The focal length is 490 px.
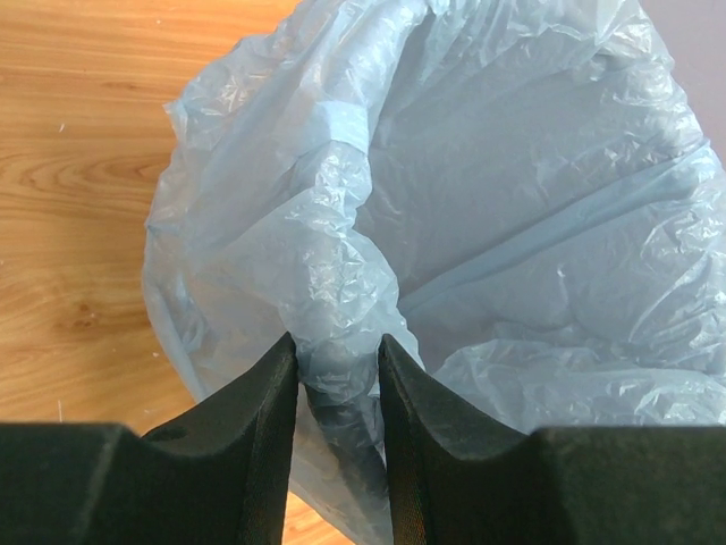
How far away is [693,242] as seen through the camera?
10.06 inches

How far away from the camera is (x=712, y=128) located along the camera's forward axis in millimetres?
657

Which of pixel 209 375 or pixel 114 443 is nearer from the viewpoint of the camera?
pixel 114 443

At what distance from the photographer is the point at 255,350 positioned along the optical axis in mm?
158

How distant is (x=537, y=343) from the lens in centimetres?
30.1

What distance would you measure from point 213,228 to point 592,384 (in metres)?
0.22

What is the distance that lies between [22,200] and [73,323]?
88mm

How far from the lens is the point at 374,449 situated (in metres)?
0.13

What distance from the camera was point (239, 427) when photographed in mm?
76

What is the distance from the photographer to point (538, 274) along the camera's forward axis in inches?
12.05

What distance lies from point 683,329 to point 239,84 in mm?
248

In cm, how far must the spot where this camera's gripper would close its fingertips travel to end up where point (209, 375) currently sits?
7.2

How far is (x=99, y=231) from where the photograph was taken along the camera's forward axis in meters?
0.34

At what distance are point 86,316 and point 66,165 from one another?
0.11 metres

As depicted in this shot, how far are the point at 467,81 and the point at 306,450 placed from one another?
0.17 metres

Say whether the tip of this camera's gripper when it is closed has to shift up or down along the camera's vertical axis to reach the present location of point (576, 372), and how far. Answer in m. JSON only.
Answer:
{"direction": "down", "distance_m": 0.036}

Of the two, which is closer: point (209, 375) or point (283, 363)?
point (283, 363)

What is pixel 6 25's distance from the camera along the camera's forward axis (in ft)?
1.07

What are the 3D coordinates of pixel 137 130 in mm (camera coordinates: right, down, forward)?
(-173, -109, 368)

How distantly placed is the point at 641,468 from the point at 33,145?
0.39 meters

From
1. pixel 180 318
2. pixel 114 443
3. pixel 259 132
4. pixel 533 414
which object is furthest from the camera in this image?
pixel 533 414

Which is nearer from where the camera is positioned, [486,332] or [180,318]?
[180,318]

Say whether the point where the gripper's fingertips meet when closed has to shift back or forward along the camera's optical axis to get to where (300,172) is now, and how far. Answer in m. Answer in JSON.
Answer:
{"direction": "back", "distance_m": 0.022}

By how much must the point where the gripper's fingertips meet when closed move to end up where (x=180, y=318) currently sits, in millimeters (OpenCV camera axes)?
(-65, -2, 41)

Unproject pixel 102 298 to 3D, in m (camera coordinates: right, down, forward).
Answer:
(-0.183, 0.018, 0.334)

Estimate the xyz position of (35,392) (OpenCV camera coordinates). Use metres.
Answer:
(-0.210, 0.077, 0.301)

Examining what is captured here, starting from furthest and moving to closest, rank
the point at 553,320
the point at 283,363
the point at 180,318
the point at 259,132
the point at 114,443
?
1. the point at 553,320
2. the point at 180,318
3. the point at 259,132
4. the point at 283,363
5. the point at 114,443
